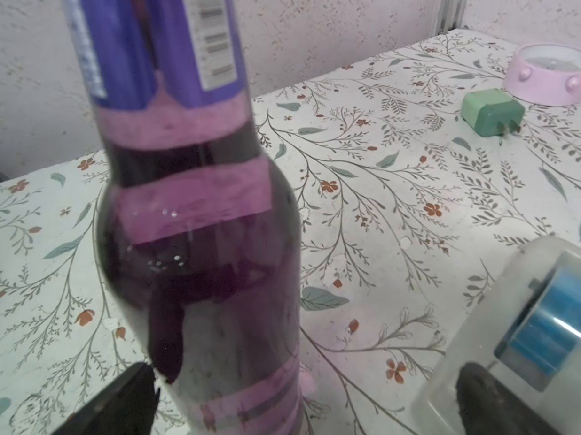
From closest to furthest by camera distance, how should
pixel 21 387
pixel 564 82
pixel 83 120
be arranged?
pixel 21 387
pixel 564 82
pixel 83 120

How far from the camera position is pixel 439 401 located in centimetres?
16.7

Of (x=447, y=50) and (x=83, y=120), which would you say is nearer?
(x=83, y=120)

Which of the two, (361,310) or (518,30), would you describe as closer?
(361,310)

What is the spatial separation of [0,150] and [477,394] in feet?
1.683

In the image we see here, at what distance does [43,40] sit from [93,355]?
0.322 meters

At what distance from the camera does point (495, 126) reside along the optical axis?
302 millimetres

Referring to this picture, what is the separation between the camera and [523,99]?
34.3 centimetres

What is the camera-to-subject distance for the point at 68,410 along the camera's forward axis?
0.190 metres

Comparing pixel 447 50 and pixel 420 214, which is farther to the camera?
pixel 447 50

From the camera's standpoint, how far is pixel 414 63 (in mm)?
436

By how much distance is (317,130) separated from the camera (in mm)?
350

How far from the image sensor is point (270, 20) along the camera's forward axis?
0.426 metres

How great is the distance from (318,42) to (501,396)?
0.493m

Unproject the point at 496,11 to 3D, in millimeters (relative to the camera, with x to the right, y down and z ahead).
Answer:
(337, -315, 483)

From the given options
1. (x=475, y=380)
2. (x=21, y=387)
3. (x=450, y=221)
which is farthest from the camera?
(x=450, y=221)

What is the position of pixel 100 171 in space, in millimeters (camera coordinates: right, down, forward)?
(-199, -46, 342)

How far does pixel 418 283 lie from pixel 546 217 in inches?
4.77

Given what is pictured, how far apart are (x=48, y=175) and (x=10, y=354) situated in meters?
0.196

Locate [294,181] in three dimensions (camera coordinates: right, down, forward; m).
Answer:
(0.004, -0.033, 0.298)

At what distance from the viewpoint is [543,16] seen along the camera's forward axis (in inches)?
16.98

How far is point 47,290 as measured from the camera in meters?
0.248

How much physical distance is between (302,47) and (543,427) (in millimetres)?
491
